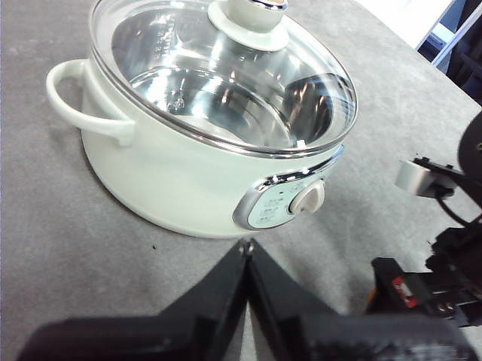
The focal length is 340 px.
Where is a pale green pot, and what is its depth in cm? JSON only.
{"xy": [174, 166], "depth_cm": 24.7}
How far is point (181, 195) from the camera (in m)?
0.266
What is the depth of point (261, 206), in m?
0.272
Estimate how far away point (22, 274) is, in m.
0.266
